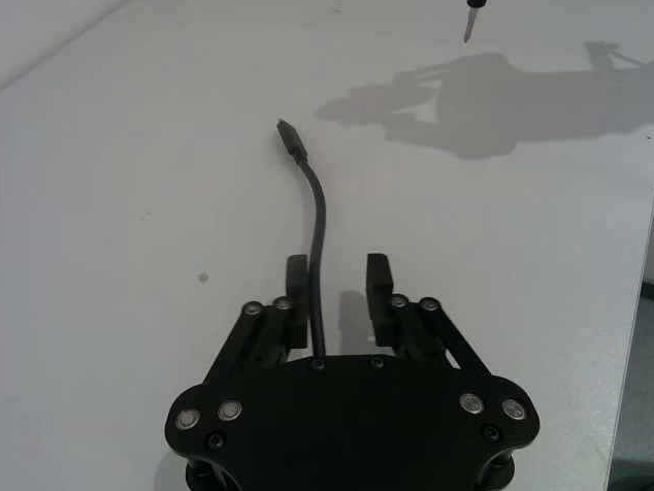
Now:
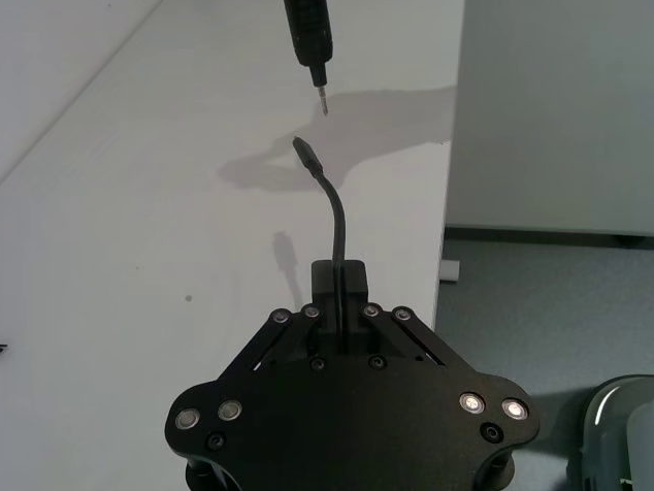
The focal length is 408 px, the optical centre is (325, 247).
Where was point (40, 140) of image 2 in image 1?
[106, 29]
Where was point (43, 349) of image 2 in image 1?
[22, 279]
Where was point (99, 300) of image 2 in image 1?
[108, 232]
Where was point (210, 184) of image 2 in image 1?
[290, 112]
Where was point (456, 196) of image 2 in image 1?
hidden
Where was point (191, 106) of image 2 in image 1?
[287, 17]
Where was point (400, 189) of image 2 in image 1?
[574, 174]
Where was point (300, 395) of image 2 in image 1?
on the gripper
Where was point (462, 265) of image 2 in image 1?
hidden
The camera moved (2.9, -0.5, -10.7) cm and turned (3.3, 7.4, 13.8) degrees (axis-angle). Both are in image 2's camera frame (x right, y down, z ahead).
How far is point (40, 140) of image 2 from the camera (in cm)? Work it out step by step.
In image 1: (106, 29)
Lens distortion: small
Without the rotation = (106, 29) rotated by (-3.3, -7.4, -13.8) degrees = (-8, 108)
Shift in x = -8 − 40 = -48 px
Pixels from centre = -8 − 325 = -333 px
Depth = (focal length × move right − pixels from centre × move ahead) / shift = (408 × 2.9 − (-333) × (-10.7)) / (-48) = (1183.2 − 3563.1) / (-48) = -2379.9 / (-48) = 49.6 cm
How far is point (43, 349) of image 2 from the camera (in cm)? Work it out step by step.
In image 1: (22, 279)
Lens distortion: small
Without the rotation = (22, 279) rotated by (-3.3, -7.4, -13.8) degrees = (-51, 395)
Shift in x = -51 − 43 = -94 px
Pixels from centre = -51 − 325 = -376 px
Depth = (focal length × move right − pixels from centre × move ahead) / shift = (408 × 2.9 − (-376) × (-10.7)) / (-94) = (1183.2 − 4023.2) / (-94) = -2840 / (-94) = 30.2 cm
